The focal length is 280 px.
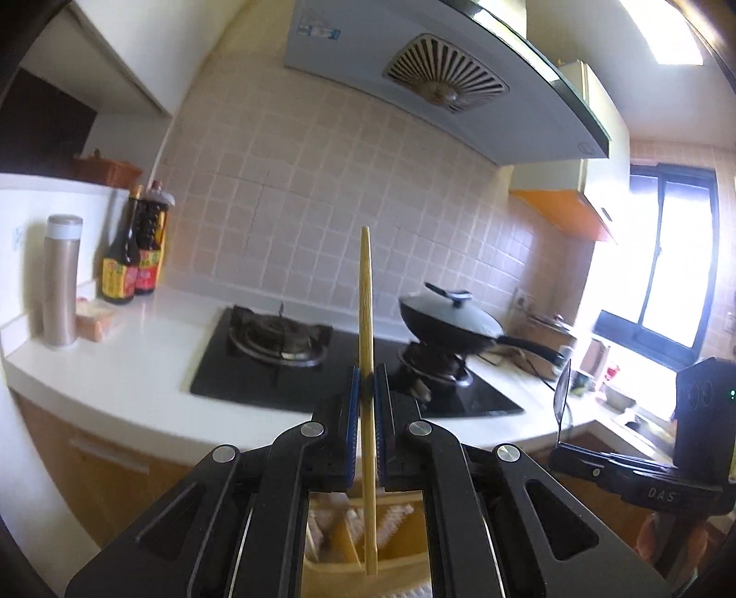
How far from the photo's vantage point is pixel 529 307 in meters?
1.22

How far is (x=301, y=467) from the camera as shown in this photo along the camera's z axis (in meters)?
0.06

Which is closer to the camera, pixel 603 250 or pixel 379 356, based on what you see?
pixel 379 356

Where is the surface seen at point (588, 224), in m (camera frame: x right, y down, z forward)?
(0.966, -0.355, 0.927)

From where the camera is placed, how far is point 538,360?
1002mm

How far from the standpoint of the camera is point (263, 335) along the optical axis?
551 millimetres

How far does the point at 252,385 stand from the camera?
1.339ft

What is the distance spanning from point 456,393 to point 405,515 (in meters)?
0.41

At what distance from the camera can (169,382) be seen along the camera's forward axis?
1.075 feet

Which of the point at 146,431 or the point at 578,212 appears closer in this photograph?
the point at 146,431

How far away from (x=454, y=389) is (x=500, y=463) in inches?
24.62

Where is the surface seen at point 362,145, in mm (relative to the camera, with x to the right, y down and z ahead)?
(-18, -502, 792)

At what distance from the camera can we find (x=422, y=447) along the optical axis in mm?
73

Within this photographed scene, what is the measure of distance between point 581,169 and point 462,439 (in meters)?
0.94

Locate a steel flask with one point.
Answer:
(60, 281)

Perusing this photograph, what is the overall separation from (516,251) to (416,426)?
4.090ft

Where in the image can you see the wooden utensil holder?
(364,548)

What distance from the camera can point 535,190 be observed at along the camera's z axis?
2.897ft

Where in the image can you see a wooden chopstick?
(367, 350)

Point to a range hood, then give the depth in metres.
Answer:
(437, 88), 0.583 metres

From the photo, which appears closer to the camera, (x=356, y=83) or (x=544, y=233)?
(x=356, y=83)
